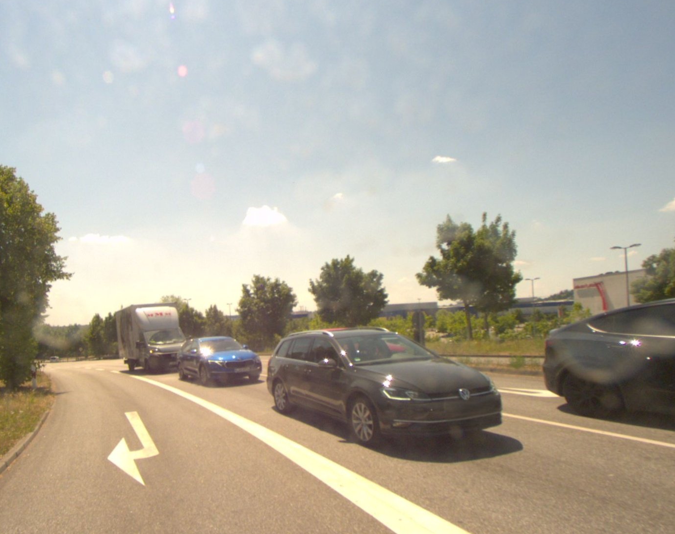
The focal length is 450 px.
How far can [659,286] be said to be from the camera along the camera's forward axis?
3612 cm

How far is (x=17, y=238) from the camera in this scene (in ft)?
43.1

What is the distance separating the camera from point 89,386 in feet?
49.8

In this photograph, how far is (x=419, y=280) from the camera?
3196 cm

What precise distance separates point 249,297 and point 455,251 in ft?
86.9

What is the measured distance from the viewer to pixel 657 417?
6.45 m

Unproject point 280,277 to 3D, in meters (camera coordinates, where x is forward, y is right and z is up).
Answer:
(50.35, -6.74, -1.25)

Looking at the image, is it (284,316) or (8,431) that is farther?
(284,316)

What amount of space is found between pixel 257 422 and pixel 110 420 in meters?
3.31

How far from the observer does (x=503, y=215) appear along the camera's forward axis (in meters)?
31.6

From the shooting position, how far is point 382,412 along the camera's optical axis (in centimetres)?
547

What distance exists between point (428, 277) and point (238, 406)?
22914 mm

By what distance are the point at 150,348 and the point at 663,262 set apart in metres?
34.5

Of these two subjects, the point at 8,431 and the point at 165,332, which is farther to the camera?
the point at 165,332

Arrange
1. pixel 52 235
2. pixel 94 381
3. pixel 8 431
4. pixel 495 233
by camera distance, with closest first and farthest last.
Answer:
pixel 8 431, pixel 52 235, pixel 94 381, pixel 495 233

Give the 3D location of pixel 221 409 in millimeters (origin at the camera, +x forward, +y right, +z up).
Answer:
(8985, -2490, -3028)

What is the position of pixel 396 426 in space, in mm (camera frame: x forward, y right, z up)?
(5357, 645, -1875)

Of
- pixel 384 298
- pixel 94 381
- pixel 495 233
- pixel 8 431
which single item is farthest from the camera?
pixel 384 298

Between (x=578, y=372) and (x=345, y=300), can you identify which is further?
(x=345, y=300)

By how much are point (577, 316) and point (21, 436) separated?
54221 mm

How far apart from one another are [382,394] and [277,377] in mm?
2986

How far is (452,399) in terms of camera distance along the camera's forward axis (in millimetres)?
5728

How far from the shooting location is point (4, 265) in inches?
532
